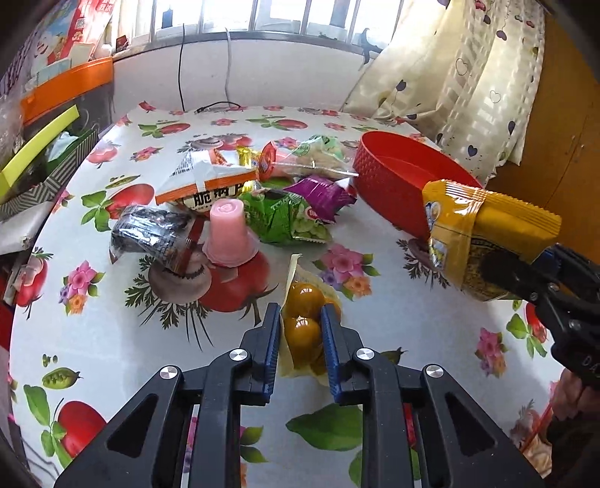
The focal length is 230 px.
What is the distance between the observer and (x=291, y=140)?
363mm

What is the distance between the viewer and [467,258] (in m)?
0.107

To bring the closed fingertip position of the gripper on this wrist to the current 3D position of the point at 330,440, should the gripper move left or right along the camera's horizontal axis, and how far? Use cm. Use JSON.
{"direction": "right", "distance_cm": 2.0}

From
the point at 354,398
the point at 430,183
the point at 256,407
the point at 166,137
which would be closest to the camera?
the point at 354,398

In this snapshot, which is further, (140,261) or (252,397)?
(140,261)

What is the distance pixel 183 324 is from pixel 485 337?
0.268 metres

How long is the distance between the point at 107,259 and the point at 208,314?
0.393 feet

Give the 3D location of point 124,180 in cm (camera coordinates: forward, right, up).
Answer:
(23.8, -23.8, 9.7)

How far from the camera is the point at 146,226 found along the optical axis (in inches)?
6.29

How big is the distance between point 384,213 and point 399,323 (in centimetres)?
13.1

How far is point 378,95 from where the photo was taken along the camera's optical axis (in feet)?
1.763

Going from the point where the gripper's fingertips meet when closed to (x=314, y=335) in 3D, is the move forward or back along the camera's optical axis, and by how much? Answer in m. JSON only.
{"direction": "back", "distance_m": 0.027}

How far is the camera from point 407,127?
0.550 metres

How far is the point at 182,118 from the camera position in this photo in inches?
16.42

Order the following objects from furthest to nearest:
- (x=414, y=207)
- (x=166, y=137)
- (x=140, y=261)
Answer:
(x=166, y=137) → (x=414, y=207) → (x=140, y=261)

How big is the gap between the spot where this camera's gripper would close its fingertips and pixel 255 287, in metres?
0.052

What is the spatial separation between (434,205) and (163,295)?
203 millimetres

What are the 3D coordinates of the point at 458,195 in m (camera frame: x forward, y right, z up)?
(0.112, 0.097, 0.034)

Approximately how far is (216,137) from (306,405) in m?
0.390

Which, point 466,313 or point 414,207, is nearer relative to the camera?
point 466,313

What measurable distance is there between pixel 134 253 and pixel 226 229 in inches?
3.81

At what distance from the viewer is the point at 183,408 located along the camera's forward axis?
2.30 inches

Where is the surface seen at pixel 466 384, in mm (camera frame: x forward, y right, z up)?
(130, 140, -110)

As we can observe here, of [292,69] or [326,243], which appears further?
[292,69]

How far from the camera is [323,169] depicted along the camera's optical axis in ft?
0.744

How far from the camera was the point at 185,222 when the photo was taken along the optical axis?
0.188m

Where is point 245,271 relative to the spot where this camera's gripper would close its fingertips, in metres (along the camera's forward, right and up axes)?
(0.047, -0.041, 0.020)
